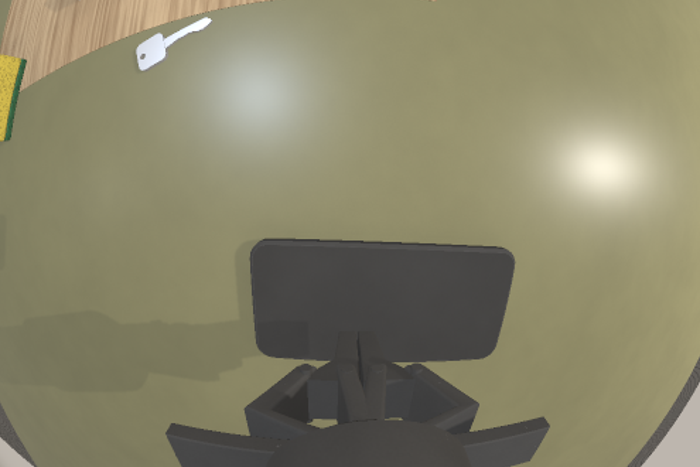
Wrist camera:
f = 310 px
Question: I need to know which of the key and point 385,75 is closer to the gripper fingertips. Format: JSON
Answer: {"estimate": "point 385,75"}

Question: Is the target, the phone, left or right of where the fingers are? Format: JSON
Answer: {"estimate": "right"}

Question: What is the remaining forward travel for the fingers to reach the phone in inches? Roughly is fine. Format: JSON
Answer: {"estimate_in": 1}

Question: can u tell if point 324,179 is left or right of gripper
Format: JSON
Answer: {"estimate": "left"}

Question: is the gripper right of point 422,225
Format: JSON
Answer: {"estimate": false}

